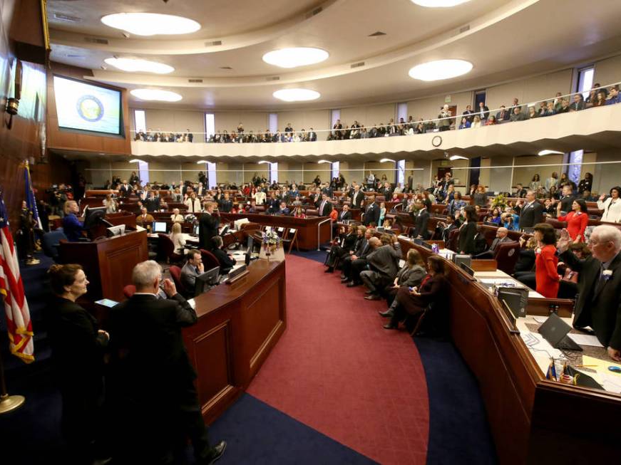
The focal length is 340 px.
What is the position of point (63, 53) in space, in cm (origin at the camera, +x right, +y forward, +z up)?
(-1002, 1438, 727)

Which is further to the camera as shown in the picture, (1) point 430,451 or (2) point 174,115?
(2) point 174,115

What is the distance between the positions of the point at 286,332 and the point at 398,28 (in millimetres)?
10770

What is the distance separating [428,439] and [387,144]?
15.3 metres

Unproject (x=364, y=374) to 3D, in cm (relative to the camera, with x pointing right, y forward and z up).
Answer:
(64, 402, -168)

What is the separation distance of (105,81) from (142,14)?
752cm

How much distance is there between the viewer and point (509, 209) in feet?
27.8

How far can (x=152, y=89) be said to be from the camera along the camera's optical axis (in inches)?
717

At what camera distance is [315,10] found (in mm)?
10347

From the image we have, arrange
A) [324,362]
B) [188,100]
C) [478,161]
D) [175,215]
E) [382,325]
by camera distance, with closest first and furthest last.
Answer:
1. [324,362]
2. [382,325]
3. [175,215]
4. [478,161]
5. [188,100]

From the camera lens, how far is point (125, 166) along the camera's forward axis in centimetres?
2315

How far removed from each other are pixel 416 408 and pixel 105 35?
16400mm

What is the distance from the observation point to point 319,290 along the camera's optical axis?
7.13 metres

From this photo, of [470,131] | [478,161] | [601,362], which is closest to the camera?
[601,362]

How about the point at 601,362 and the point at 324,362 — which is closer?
the point at 601,362

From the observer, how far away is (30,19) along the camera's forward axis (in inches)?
279

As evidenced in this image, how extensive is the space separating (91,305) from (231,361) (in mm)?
2509

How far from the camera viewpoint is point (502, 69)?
1376 centimetres

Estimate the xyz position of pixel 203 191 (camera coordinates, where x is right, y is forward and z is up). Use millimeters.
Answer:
(-6098, 19944, 2329)

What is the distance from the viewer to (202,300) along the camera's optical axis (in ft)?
11.1

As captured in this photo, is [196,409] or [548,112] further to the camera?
[548,112]

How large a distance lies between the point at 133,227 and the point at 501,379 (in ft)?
26.0

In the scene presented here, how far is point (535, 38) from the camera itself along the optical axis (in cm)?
1042
